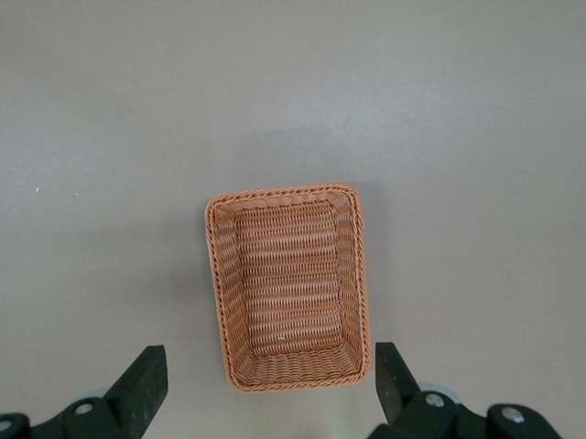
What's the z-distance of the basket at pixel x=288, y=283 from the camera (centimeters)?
61.7 centimeters
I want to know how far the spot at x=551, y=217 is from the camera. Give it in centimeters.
59.5 centimeters
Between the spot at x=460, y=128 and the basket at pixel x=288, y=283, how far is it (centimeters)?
38.5 centimeters
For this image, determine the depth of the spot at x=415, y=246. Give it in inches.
23.9 inches
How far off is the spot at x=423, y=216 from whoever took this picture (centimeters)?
59.9 centimeters
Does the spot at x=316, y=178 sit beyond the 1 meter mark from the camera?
no
